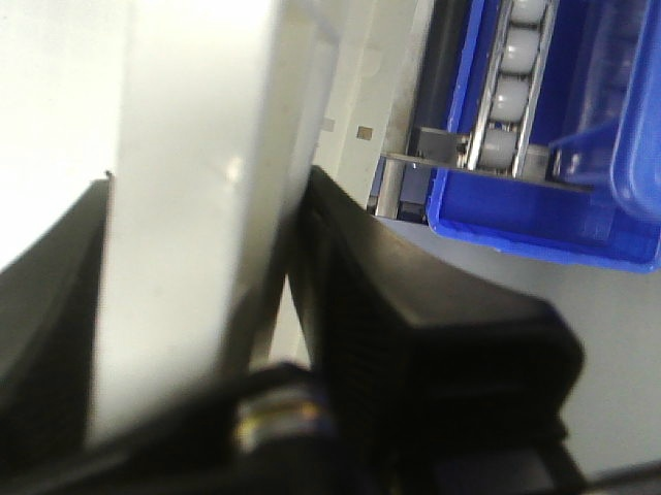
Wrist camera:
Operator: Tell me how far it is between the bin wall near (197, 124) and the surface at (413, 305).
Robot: Close to 39 millimetres.
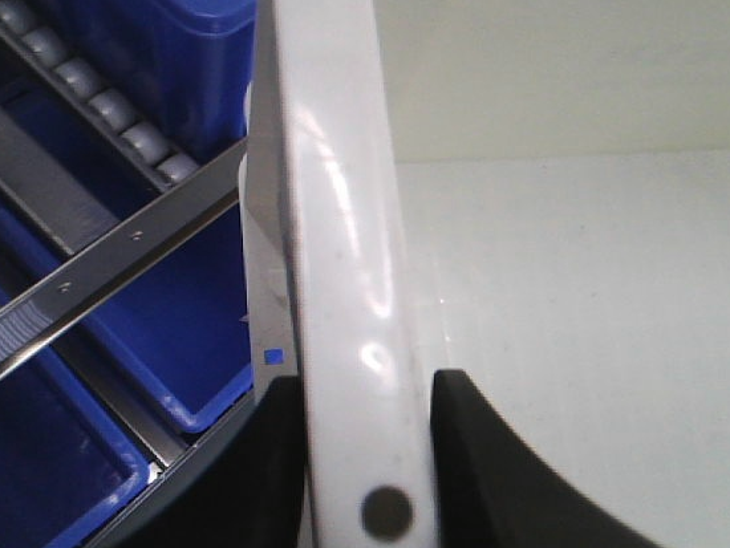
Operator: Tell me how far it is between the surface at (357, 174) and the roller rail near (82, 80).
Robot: Close to 466 millimetres.
